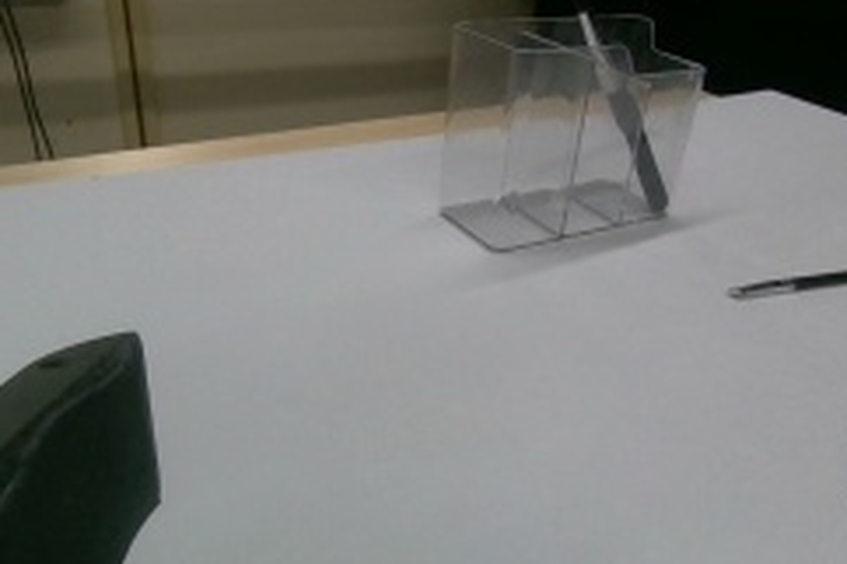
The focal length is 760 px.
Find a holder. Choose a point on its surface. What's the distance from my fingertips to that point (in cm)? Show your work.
Where the fingertips would meet: pixel (496, 362), depth: about 11.4 cm
Holder: pixel (568, 110), depth: about 35.9 cm
Ahead = object depth - fingertip depth = 35.9 - 11.4 = 24.5 cm
Right of the fingertips: about 5.5 cm
Down from the fingertips: about -10.3 cm
Distance = sqrt(ahead^2 + right^2 + down^2) = sqrt(24.5^2 + 5.5^2 + (-10.3)^2) = 27.1 cm
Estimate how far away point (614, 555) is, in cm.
22.2
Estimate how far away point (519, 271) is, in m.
0.369
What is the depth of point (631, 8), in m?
1.389
